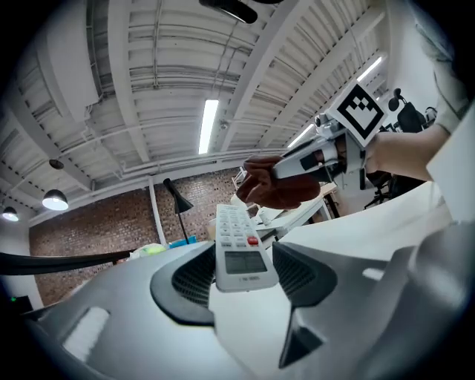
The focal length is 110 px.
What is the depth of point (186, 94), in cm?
147.6
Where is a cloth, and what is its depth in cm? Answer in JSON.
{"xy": [260, 188], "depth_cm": 18.8}
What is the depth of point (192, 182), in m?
2.82
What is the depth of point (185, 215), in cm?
242.8
